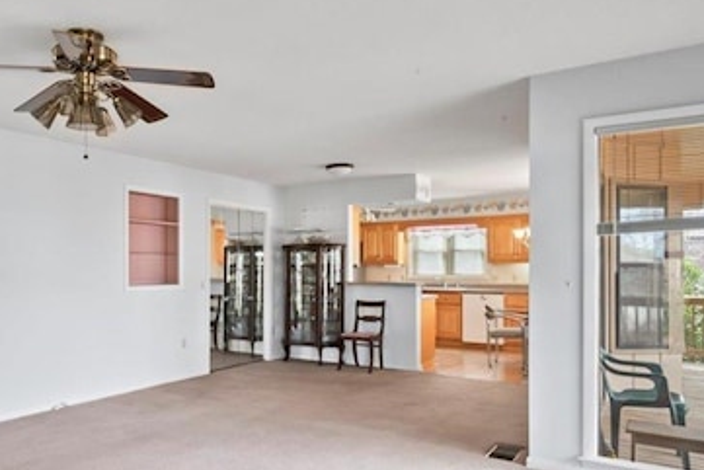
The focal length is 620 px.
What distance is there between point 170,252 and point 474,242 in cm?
565

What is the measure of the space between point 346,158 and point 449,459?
3.61m

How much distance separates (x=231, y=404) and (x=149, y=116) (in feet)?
10.3

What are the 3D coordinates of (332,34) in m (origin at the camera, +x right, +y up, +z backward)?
(-0.12, 1.00, -3.25)

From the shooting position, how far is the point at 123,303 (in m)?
5.91

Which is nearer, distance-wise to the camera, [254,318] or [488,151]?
[488,151]

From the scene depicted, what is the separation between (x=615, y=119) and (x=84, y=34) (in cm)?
296

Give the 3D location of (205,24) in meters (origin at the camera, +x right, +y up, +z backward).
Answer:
(-0.72, 1.02, -3.02)

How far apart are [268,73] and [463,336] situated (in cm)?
737

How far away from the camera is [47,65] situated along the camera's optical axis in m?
3.46

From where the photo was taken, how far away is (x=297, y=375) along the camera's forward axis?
7060mm

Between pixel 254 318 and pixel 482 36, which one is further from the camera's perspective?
pixel 254 318

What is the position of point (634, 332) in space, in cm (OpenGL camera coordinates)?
(160, -58, -386)

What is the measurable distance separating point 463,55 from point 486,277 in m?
7.17

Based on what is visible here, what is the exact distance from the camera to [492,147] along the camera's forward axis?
629cm

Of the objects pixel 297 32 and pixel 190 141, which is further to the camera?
pixel 190 141

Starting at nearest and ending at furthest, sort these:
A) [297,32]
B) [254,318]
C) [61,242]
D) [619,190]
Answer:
[297,32] → [619,190] → [61,242] → [254,318]

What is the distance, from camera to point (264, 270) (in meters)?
8.40

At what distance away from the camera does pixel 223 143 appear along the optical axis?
5.70 m

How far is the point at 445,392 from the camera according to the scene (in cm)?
630

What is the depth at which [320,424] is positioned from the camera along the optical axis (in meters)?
4.81

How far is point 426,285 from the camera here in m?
10.5

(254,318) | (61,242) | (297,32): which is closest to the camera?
(297,32)
